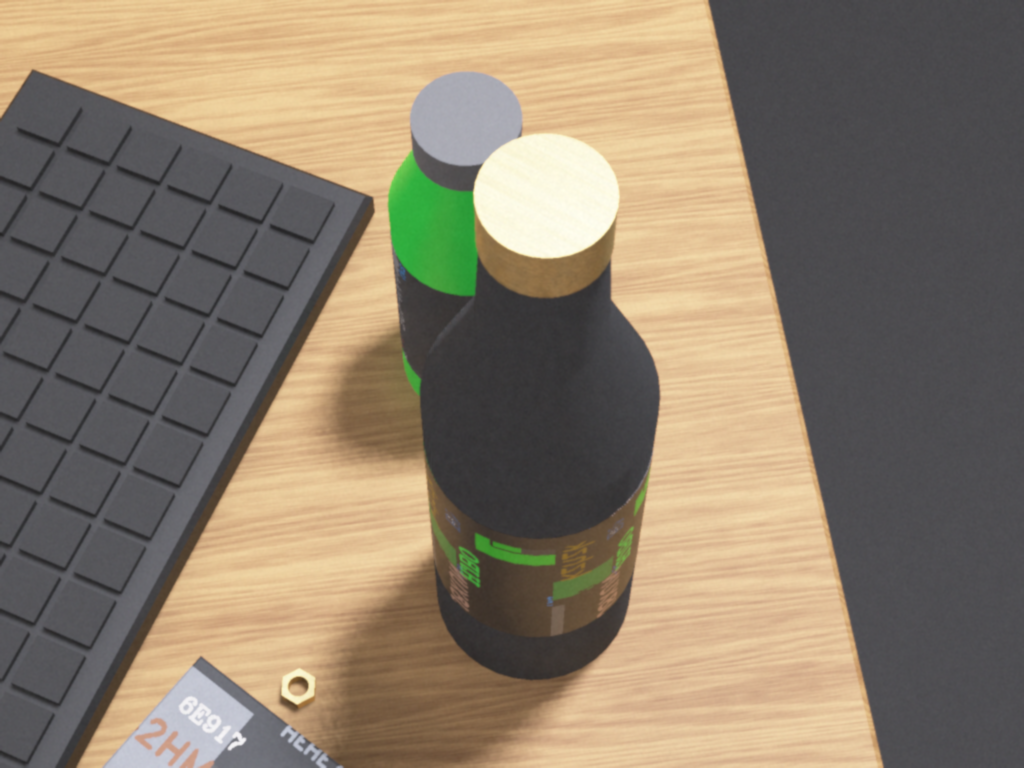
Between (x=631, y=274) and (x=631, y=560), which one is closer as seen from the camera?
(x=631, y=560)

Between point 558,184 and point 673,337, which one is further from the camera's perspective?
point 673,337

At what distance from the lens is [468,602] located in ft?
1.868

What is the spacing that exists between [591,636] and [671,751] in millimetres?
45

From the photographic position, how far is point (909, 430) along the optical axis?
4.896 feet

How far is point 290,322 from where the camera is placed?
650 mm

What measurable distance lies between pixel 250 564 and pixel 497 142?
17.2 centimetres

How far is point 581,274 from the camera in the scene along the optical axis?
421 millimetres

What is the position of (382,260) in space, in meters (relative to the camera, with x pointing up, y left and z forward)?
(0.041, 0.043, 0.676)

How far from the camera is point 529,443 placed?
1.553 feet

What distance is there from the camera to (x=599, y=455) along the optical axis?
0.481m

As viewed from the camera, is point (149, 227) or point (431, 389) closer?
point (431, 389)

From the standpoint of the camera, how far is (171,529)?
618 mm

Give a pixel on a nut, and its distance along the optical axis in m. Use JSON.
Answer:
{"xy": [296, 678], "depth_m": 0.608}

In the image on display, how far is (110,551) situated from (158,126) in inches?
6.12

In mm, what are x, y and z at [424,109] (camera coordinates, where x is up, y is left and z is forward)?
(73, 23, 537)

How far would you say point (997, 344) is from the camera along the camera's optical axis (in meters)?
1.524

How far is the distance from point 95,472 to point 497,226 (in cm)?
25.1
